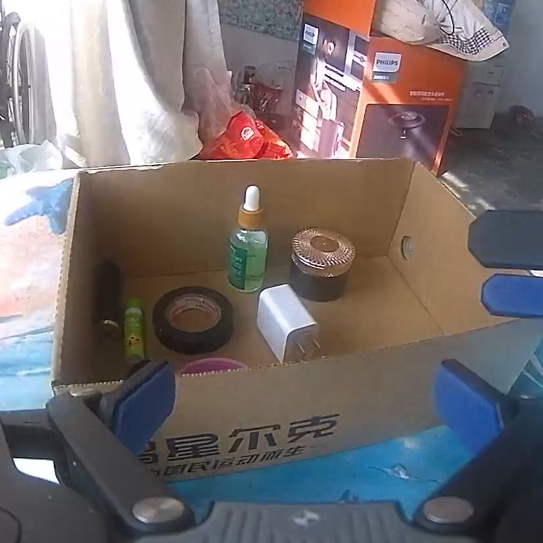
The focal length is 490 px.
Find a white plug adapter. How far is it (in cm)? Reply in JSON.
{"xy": [287, 321], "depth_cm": 37.0}
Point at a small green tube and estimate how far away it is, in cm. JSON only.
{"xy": [134, 326], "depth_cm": 37.5}
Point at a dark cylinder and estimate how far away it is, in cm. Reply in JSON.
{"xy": [107, 294], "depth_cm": 40.0}
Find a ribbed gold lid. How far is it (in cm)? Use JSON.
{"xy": [321, 264], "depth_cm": 43.1}
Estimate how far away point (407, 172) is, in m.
0.469
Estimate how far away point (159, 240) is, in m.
0.428
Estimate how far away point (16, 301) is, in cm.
39.4
